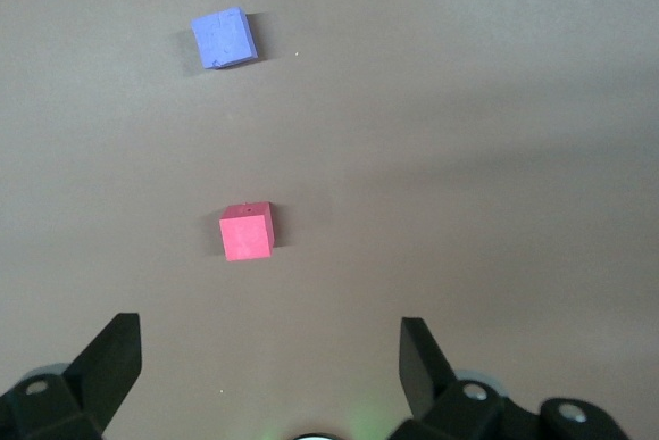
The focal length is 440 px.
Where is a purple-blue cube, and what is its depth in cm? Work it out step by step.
Location: (223, 34)
Endpoints: (216, 12), (231, 64)
Span in the image = √((231 − 216)² + (64 − 12)²) = 54 px
Actual span ≈ 6.3 cm
Depth = focal length × actual span / span in the image = 440 × 6.3 / 54 = 51.3 cm
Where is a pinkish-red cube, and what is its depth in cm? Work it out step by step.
Location: (245, 224)
Endpoints: (243, 204), (249, 258)
Span in the image = √((249 − 243)² + (258 − 204)²) = 54 px
Actual span ≈ 7.5 cm
Depth = focal length × actual span / span in the image = 440 × 7.5 / 54 = 61.1 cm
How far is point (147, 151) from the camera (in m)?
0.62
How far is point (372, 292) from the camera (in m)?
0.65
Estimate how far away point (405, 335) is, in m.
0.15
